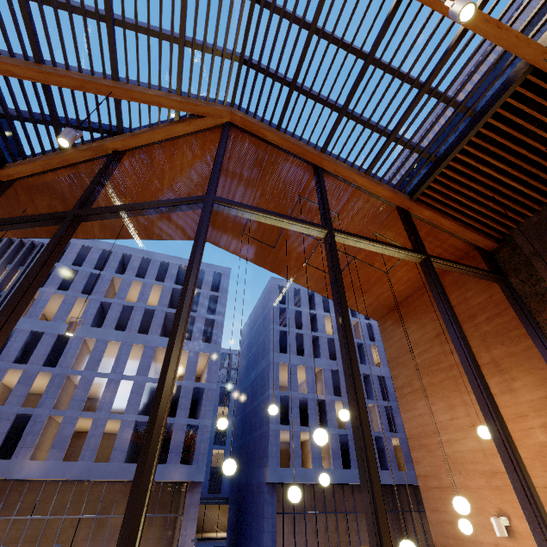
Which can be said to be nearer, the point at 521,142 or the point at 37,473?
the point at 521,142

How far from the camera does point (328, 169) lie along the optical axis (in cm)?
579

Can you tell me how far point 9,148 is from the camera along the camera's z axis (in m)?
5.19

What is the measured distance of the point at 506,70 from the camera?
171 inches

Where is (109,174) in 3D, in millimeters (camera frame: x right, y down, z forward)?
(-3109, -1883, 5237)

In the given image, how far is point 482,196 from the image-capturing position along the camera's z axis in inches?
220

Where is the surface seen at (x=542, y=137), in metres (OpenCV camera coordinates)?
(4.55, -2.31, 4.68)

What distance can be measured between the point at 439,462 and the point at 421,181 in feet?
20.2

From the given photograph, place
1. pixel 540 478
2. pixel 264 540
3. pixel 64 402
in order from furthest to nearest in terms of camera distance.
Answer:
pixel 64 402
pixel 264 540
pixel 540 478

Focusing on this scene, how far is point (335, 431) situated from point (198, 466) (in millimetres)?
12854

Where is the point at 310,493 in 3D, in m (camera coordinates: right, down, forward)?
(4.00, 23.65, 29.66)

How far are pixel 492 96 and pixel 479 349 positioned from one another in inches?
187

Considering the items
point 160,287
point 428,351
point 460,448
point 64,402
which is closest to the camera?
point 460,448

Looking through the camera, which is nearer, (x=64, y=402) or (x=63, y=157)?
(x=63, y=157)

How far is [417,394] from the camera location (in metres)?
7.11

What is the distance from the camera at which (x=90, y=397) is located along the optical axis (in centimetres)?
2805

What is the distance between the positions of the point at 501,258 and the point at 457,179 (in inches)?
76.6

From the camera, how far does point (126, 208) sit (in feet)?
13.9

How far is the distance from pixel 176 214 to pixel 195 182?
1.22 m

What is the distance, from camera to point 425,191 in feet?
18.5

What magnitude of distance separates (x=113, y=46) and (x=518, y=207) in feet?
25.4

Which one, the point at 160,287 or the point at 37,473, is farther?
the point at 160,287

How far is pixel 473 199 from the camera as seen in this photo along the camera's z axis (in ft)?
18.6
